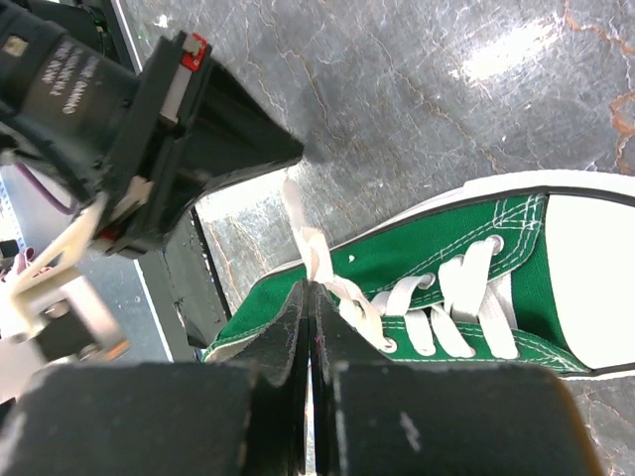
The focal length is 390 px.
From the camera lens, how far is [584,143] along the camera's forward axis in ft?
0.547

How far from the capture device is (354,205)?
0.803ft

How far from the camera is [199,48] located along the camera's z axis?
7.00 inches

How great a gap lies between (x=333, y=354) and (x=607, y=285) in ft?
0.380

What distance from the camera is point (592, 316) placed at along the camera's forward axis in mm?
142

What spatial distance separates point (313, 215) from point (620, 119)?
0.171 m

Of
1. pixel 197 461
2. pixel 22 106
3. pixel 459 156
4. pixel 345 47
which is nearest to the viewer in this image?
pixel 197 461

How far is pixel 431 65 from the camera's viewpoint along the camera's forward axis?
0.198 meters

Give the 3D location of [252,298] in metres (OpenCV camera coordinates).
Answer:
(-0.042, 0.040, 0.258)

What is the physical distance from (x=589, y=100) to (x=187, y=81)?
175 mm

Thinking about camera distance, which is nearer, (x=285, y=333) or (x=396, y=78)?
(x=285, y=333)

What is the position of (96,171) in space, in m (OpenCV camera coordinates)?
(-0.090, -0.028, 0.159)

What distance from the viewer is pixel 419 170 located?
0.704 feet

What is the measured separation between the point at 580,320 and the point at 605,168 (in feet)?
0.226

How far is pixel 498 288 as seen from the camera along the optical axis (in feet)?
0.523

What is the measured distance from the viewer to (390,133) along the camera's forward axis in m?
0.220

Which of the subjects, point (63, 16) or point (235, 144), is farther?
point (63, 16)

